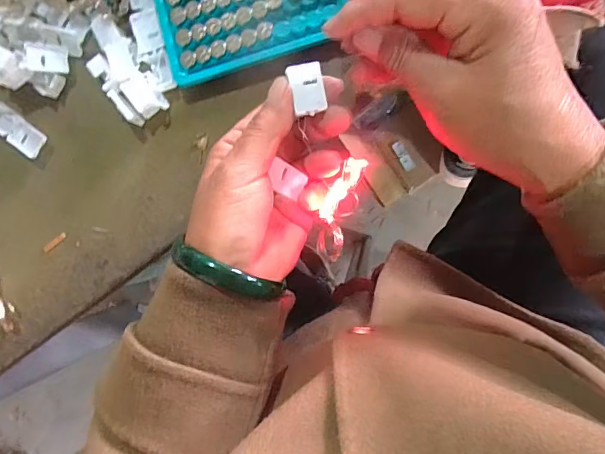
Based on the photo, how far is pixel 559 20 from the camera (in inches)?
10.69

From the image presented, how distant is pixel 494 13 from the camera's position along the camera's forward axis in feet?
0.573

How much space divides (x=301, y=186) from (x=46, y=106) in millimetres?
221

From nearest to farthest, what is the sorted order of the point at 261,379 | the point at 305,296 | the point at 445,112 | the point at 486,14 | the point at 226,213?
the point at 486,14 → the point at 445,112 → the point at 226,213 → the point at 261,379 → the point at 305,296

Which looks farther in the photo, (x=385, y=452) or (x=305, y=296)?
(x=305, y=296)

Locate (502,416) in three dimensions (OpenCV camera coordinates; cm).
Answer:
(7.9, 7.5, 17.2)

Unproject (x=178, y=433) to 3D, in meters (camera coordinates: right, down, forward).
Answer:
(-0.067, 0.113, 0.238)

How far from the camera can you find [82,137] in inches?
13.38

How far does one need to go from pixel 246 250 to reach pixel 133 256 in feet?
0.451

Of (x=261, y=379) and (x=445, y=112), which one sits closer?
(x=445, y=112)

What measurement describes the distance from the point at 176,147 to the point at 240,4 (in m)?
0.109

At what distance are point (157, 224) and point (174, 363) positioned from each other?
0.420ft

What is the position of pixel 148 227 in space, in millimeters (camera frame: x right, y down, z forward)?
(-116, 0, 331)

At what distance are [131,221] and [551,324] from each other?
0.344m

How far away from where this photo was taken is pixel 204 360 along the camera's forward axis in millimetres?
243

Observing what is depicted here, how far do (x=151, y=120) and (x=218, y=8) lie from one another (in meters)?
0.094

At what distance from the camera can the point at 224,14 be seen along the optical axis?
0.983 ft

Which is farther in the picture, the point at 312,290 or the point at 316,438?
the point at 312,290

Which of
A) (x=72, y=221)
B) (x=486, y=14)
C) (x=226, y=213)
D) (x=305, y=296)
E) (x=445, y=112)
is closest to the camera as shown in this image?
(x=486, y=14)

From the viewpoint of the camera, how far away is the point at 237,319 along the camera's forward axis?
0.806 ft

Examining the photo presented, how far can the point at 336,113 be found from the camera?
0.241 meters

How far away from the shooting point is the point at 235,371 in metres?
0.254

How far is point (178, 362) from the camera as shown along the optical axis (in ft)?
0.780
